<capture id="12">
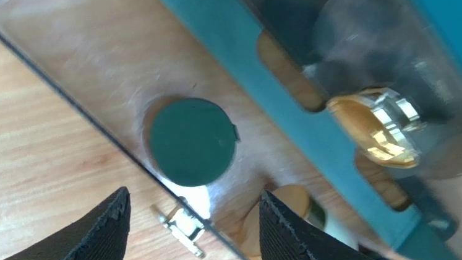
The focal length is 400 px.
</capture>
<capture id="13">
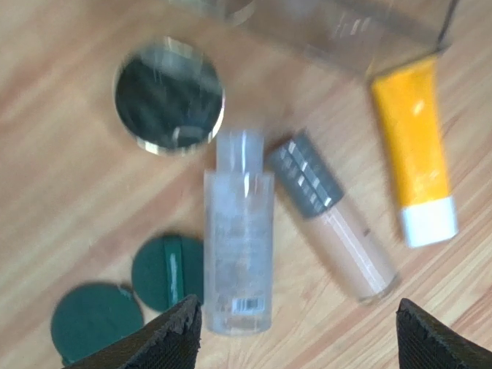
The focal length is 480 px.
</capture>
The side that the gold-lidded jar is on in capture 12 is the right.
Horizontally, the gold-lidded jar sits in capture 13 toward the left.
